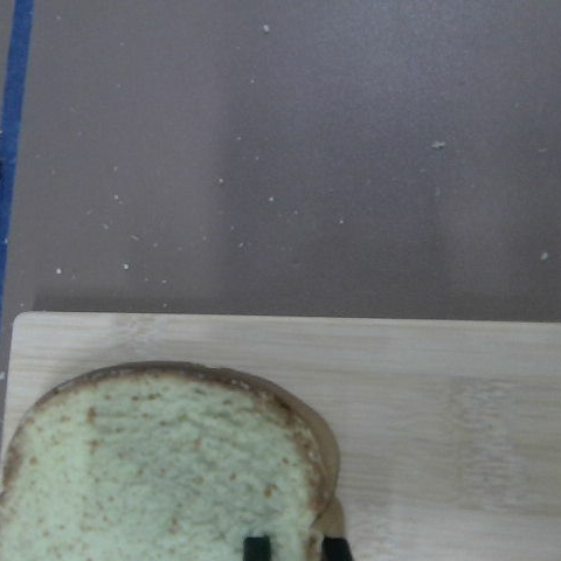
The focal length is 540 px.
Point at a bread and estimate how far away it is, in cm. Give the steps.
Position in the image: (146, 461)
Edges: (5, 461), (338, 461)
Size in pixels = 338 - 5 = 333 px
Real size ≈ 10.2 cm
Depth = focal length × real size / size in pixels = 540 × 10.2 / 333 = 16.5 cm
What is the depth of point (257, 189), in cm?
20.2
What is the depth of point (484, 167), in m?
0.185
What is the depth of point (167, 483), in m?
0.154
